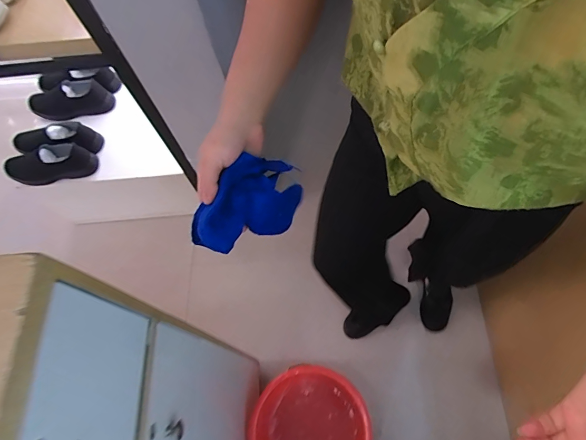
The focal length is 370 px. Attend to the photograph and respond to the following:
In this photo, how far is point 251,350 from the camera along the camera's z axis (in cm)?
110.7

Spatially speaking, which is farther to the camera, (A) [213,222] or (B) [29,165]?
(B) [29,165]

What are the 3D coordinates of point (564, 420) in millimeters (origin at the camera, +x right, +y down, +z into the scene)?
(237, 175, 311)

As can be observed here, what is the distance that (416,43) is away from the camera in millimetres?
231

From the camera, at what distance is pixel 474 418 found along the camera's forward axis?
112.8cm

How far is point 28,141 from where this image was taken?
1374mm

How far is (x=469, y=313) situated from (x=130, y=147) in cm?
138.9

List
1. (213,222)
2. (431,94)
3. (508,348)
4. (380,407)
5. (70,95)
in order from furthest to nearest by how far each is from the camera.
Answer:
(70,95) > (380,407) > (508,348) > (213,222) > (431,94)

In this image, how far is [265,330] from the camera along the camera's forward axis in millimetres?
1124

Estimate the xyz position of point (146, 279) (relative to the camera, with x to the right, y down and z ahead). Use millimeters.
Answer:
(-553, 226, 1467)

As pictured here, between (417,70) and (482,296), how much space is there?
3.711 ft

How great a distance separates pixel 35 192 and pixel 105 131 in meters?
0.329

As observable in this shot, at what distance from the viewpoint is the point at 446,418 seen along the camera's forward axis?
113.9 centimetres

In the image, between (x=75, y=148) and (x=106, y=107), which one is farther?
(x=106, y=107)

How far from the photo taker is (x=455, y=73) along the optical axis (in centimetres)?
23.6

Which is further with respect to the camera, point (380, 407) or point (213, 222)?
point (380, 407)

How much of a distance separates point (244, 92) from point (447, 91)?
251 millimetres

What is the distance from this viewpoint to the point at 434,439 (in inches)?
43.87

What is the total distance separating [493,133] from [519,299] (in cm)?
90.0

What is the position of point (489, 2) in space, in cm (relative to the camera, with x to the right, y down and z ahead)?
(10.6, -11.7, 19.5)

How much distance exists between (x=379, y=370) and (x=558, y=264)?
0.643 metres

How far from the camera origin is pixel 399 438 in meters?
1.119

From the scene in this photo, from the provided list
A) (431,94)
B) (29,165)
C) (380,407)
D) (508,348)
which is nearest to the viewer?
(431,94)
